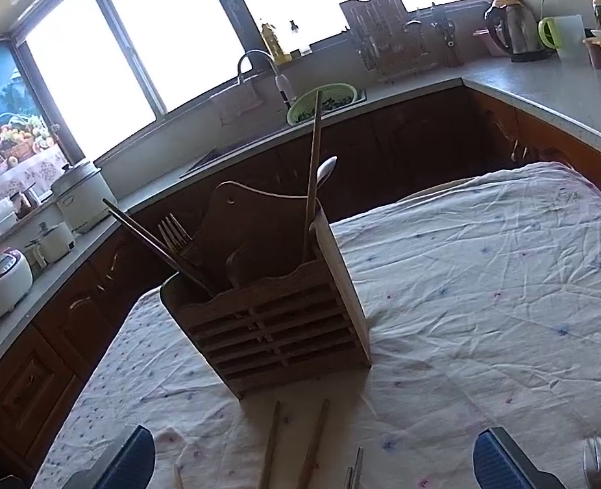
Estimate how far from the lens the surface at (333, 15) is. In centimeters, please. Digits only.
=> 182
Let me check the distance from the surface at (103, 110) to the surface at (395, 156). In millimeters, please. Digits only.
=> 1843
